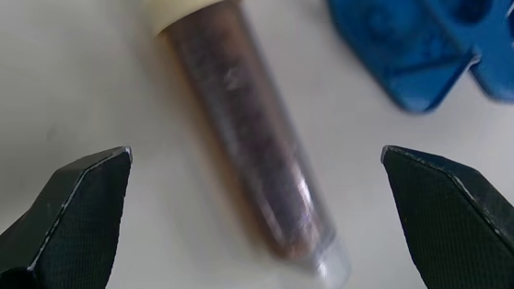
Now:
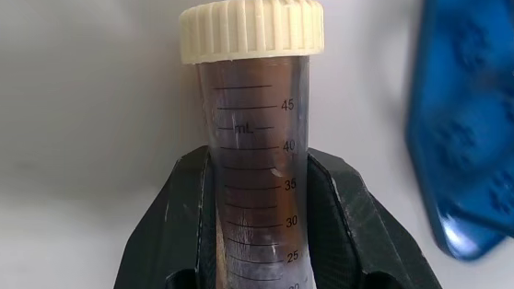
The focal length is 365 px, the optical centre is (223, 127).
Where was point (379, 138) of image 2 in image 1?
[313, 34]
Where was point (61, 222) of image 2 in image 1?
hidden
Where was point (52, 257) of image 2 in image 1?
hidden
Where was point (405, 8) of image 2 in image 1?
out of view
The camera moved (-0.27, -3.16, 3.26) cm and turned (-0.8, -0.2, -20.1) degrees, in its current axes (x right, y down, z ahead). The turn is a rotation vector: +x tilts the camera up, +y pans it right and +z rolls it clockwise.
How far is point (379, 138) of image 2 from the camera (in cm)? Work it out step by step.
Same point in image 1: (313, 34)
Lens distortion: small
Without the rotation = (313, 34) rotated by (0.8, 0.2, 20.1) degrees = (342, 66)
Parallax in y = 66 - 138 = -72 px
Pixels from centre = 66 - 127 = -61 px
Depth = (focal length · move down - pixels from centre · move ahead) / parallax = (365 · (-3.16) - (-61) · 3.26) / (-72) = (-1153.4 - (-198.86)) / (-72) = -954.54 / (-72) = 13.3 cm
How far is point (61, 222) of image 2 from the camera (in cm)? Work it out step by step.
Same point in image 1: hidden, so can't triangulate
Estimated depth ≈ 9.8 cm
